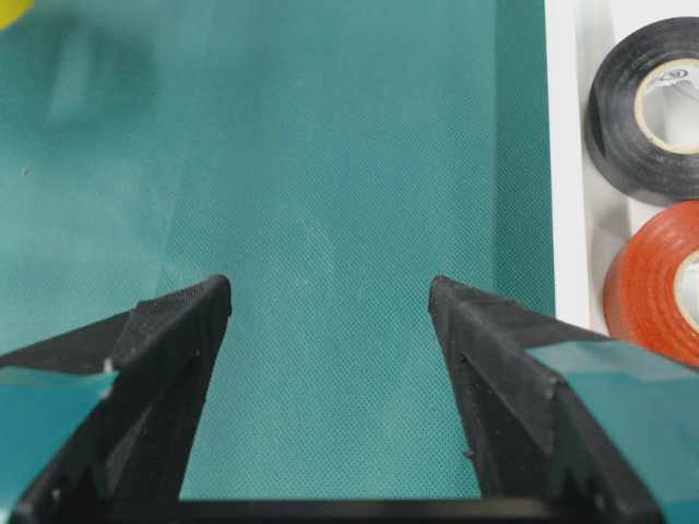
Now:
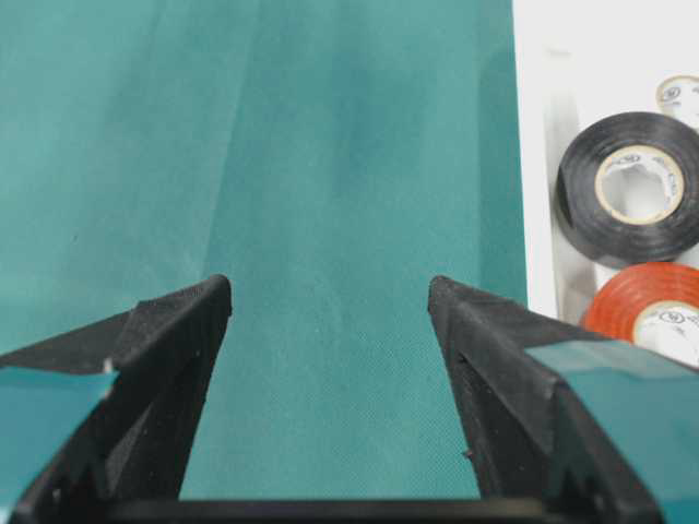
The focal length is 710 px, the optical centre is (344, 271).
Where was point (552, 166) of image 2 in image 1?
[583, 82]
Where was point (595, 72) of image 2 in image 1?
out of view
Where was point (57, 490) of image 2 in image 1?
on the gripper
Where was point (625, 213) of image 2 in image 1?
[667, 139]
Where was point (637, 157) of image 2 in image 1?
[684, 72]
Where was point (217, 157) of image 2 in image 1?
[193, 79]
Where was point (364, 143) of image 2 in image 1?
[362, 59]
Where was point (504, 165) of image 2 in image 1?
[525, 83]
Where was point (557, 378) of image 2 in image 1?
on the gripper
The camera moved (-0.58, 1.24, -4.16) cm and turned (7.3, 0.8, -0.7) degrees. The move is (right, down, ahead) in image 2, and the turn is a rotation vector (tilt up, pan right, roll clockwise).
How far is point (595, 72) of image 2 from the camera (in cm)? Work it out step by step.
Match in image 1: out of view, so can't triangulate
Depth by eye ~ 38.3 cm
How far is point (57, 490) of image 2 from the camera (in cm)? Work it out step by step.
Match in image 1: it moves with the camera, so can't triangulate
Depth by eye ~ 7.7 cm
